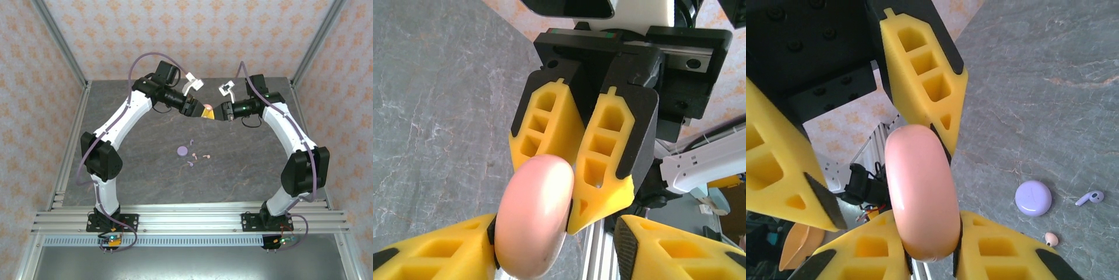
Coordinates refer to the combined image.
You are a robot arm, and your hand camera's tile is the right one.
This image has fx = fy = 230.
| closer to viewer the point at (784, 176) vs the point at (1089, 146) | The point at (784, 176). |
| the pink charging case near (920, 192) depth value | 0.06 m. |
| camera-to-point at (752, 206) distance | 0.07 m. |
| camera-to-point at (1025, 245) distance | 0.06 m. |
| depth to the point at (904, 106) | 0.11 m. |
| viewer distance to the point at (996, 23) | 0.56 m. |
